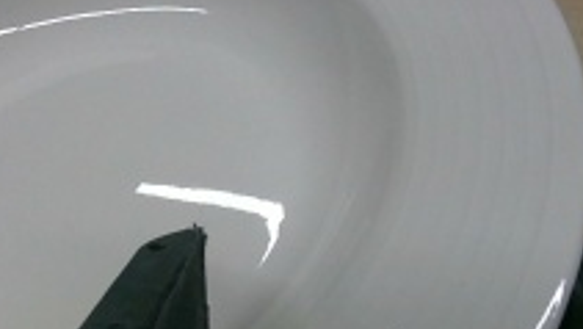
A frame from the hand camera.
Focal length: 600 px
1. From this vantage point, how far off is the point at [446, 142]? No need to be exact.
0.09 m
2. Check which of the point at [327, 92] and the point at [415, 275] is farther from the camera.
The point at [327, 92]
3. How far away from the viewer does the point at [363, 100] sit? No need to be exact.
0.12 m
4. Does the point at [117, 319] fall at a range of less than 0.032 m from the camera?
No
5. Does the point at [95, 316] lie farther from the camera than the point at [247, 109]?
No
